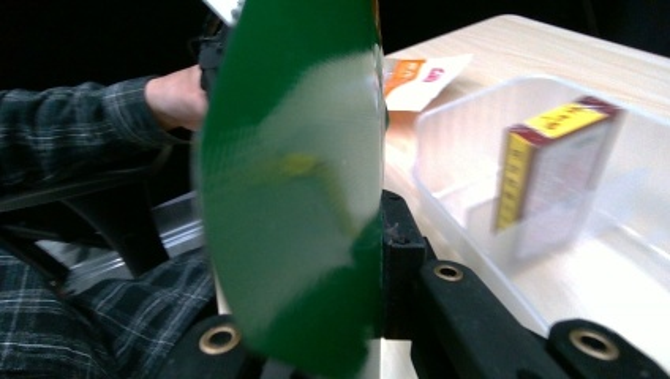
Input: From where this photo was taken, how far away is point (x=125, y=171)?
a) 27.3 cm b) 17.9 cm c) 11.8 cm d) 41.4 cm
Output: d
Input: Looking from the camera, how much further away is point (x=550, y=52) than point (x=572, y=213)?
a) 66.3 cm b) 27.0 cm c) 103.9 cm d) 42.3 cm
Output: b
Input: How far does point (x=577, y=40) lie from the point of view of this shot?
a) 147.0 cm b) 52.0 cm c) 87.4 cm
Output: b
